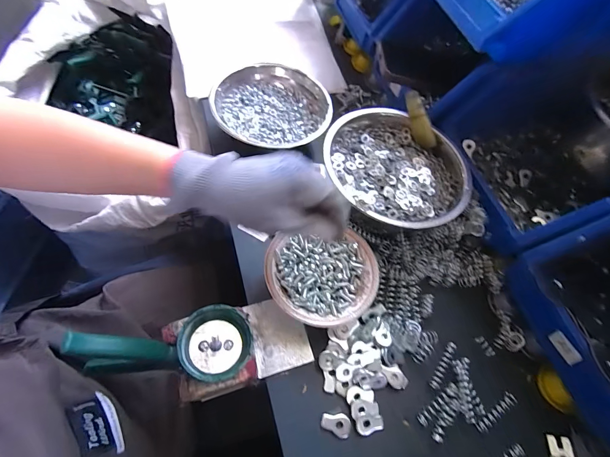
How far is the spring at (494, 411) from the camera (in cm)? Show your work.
Endpoints: (513, 395), (479, 432)
True span ≈ 5.2 cm
Span in the image = √((513 − 479)² + (432 − 395)²) = 50 px
Focal length ≈ 320 px
Depth = focal length × true span / span in the image = 320 × 5.2 / 50 = 33.3 cm
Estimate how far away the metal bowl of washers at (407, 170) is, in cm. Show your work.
Endpoints: (326, 169), (468, 169)
True span ≈ 18.4 cm
Span in the image = 468 − 326 = 142 px
Depth = focal length × true span / span in the image = 320 × 18.4 / 142 = 41.5 cm
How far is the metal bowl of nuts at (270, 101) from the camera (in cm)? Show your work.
Endpoints: (209, 104), (332, 104)
True span ≈ 18.2 cm
Span in the image = 332 − 209 = 123 px
Depth = focal length × true span / span in the image = 320 × 18.2 / 123 = 47.3 cm
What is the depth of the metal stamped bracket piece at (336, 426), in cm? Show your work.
Endpoints: (320, 426), (351, 426)
True span ≈ 3.0 cm
Span in the image = 351 − 320 = 31 px
Depth = focal length × true span / span in the image = 320 × 3.0 / 31 = 31.0 cm
